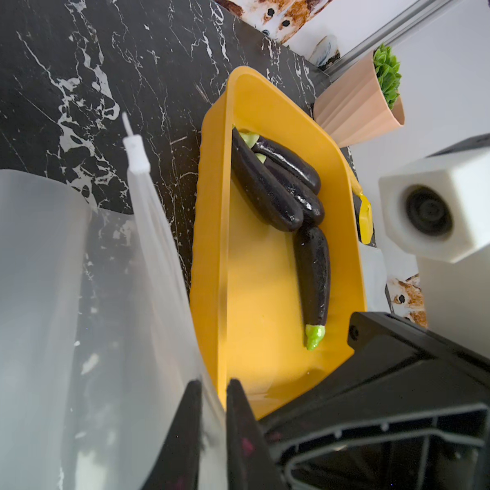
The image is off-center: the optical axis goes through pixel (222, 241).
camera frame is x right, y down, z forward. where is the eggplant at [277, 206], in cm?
[7.6, -3.6, 33.6]
